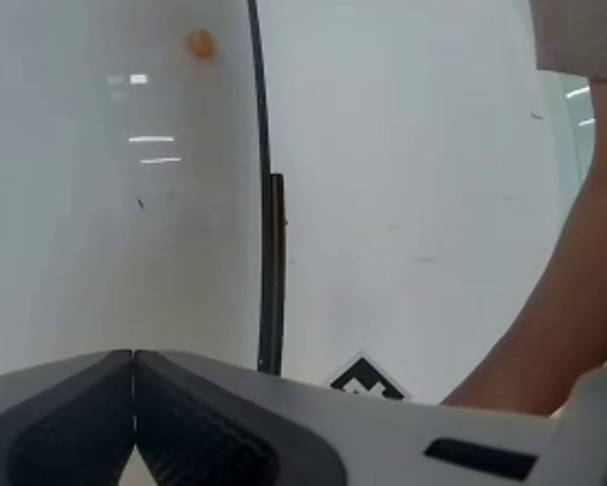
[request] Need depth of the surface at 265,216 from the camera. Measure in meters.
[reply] About 0.426 meters from the camera.
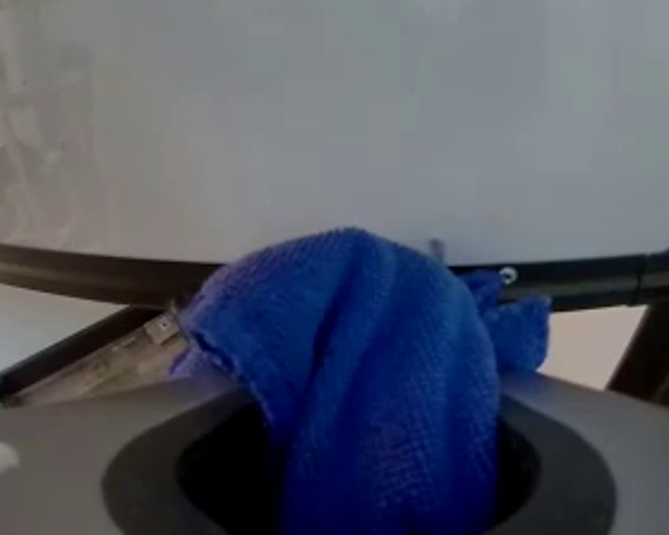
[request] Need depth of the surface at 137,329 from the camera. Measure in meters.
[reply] About 1.414 meters from the camera.
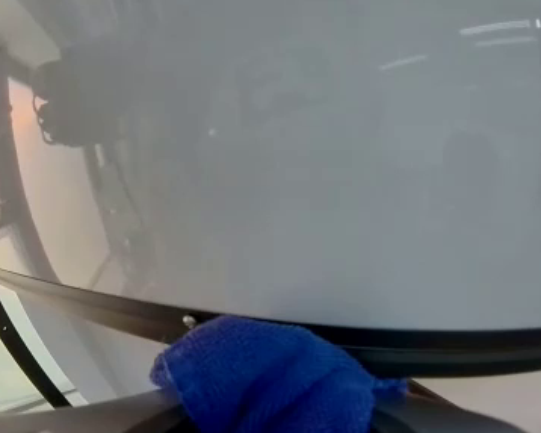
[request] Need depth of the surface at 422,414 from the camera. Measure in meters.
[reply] About 0.049 meters from the camera.
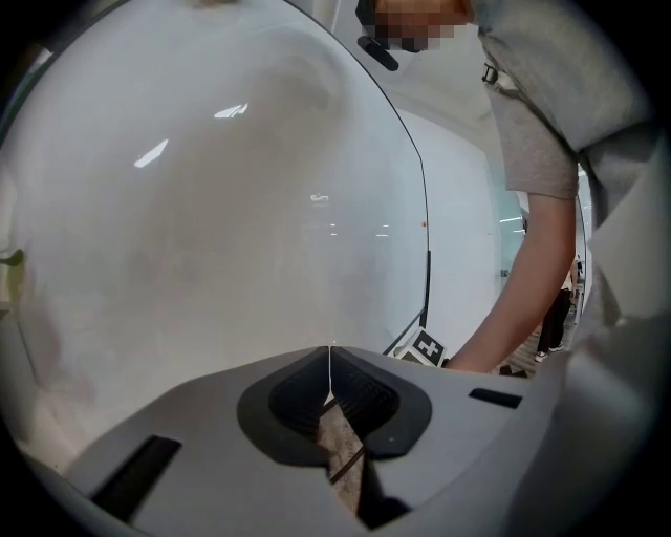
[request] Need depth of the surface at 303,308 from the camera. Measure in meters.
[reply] About 0.210 meters from the camera.
